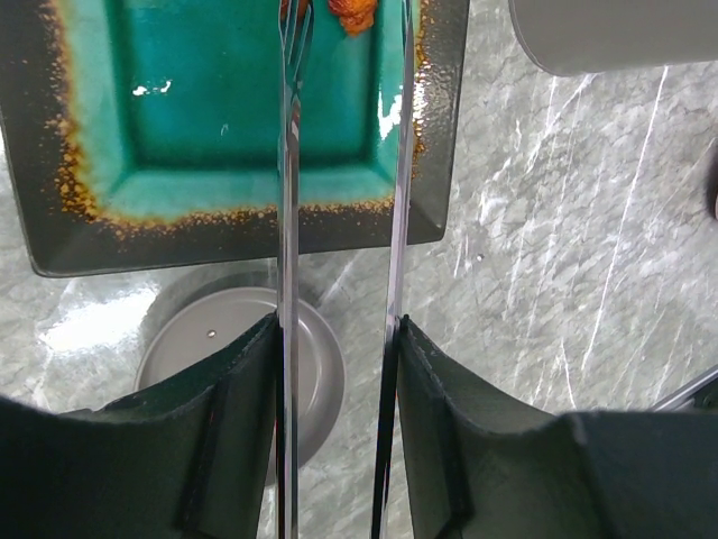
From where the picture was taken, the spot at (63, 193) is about 7.2 inches away.
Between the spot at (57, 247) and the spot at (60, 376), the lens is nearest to the spot at (57, 247).
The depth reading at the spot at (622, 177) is 13.3 inches.
